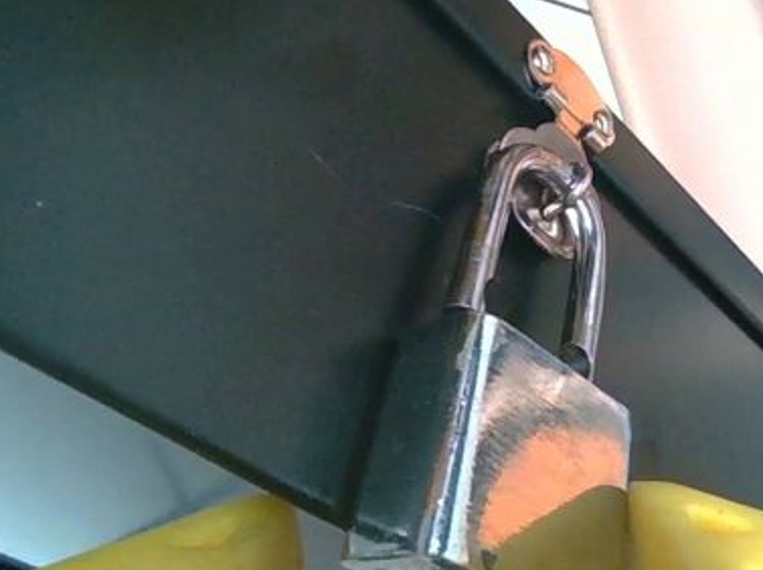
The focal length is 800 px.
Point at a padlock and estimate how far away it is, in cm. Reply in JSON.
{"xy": [494, 480], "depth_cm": 8.4}
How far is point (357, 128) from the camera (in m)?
0.102
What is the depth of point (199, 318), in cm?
8.1
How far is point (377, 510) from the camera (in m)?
0.084
